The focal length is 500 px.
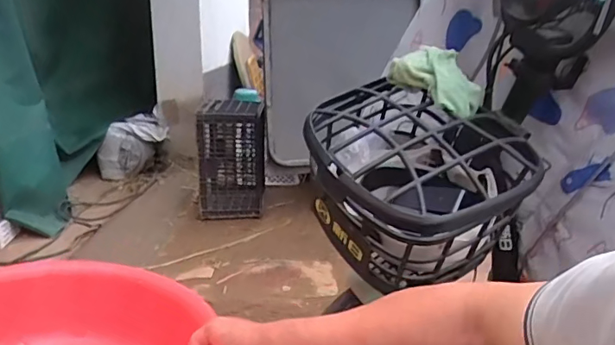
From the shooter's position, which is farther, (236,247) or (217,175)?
(217,175)

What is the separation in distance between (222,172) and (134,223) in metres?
0.451

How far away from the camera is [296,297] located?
1.636 meters

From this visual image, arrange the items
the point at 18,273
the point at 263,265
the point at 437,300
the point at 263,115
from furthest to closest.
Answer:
the point at 263,115, the point at 263,265, the point at 18,273, the point at 437,300

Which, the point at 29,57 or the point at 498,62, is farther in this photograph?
the point at 29,57

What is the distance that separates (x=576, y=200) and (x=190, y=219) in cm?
176.0

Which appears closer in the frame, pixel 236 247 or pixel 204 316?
pixel 204 316

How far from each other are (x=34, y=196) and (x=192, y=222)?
668 mm

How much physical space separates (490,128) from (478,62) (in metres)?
0.440

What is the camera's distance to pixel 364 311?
1.635 feet

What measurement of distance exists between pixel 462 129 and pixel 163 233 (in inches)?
68.20

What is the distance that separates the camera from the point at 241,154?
7.553 ft

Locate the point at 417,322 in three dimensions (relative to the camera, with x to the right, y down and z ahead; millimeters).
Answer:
(102, 139, 464)

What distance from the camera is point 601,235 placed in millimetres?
797

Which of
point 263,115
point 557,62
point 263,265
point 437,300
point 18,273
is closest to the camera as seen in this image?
point 437,300

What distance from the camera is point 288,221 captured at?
2.294 m

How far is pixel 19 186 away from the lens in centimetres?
209.1

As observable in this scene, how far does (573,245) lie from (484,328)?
20.28 inches

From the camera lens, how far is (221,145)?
229.3 cm

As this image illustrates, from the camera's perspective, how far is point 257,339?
546 millimetres

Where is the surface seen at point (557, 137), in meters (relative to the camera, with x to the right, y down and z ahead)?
(0.437, -0.061, 0.876)

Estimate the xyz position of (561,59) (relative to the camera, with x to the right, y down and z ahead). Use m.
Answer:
(0.402, -0.180, 0.795)

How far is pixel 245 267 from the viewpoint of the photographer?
6.025 feet
